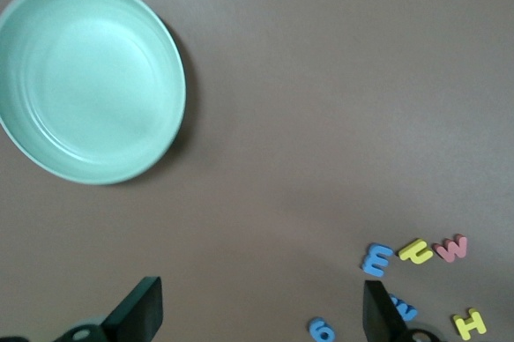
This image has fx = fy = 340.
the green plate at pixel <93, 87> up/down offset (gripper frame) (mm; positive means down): -128
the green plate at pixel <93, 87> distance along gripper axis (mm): 206
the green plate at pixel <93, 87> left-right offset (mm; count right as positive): -193
